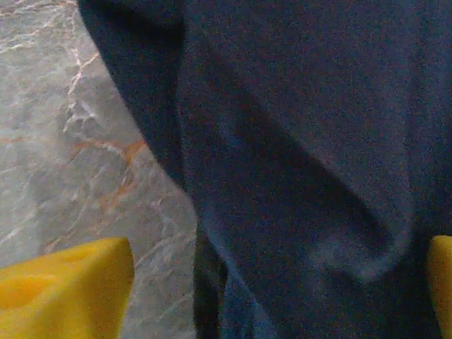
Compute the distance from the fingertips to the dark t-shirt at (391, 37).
0.066 m.
